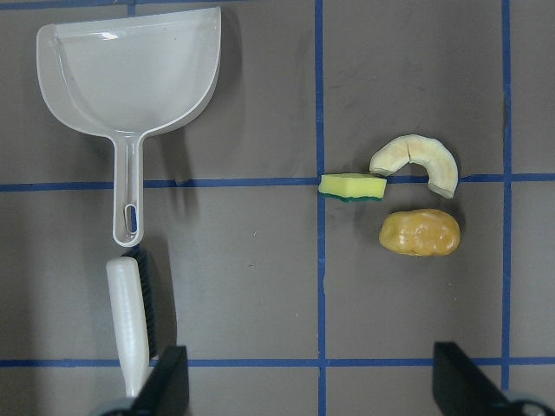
Input: If a tool sweeps the white dustpan rightward in the camera image, does the white dustpan get closer to the yellow-green sponge wedge?
(a) no (b) yes
Output: b
Input: If the image were flipped vertically, which would be further left, the yellow-green sponge wedge or the handle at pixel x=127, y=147?
(a) the handle (b) the yellow-green sponge wedge
Output: a
Input: If the handle were knocked straight sideways toward the farther of the photo's left and right edges, which edge would it head for, right or left?
(a) right (b) left
Output: a
Input: If a scanner read this picture from top to bottom, which of the yellow-green sponge wedge or the white dustpan would get scanned last?
(a) the white dustpan (b) the yellow-green sponge wedge
Output: b
